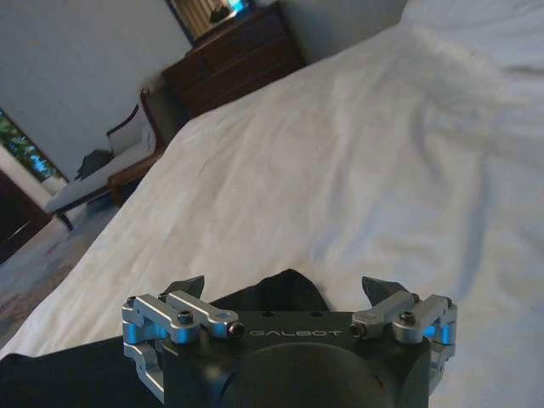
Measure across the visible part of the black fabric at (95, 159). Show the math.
True span ≈ 42.0 cm
Edge pixels: (77, 172), (108, 151)
Span in pixels = √((108 − 77)² + (172 − 151)²) = 37 px
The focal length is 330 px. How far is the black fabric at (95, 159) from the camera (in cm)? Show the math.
Distance = focal length × true span / span in pixels = 330 × 42.0 / 37 = 374.6 cm
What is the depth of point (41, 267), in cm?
322.3
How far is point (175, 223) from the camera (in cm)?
70.7
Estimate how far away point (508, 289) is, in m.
0.282
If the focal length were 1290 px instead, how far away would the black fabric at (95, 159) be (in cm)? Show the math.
Distance = focal length × true span / span in pixels = 1290 × 42.0 / 37 = 1464.3 cm
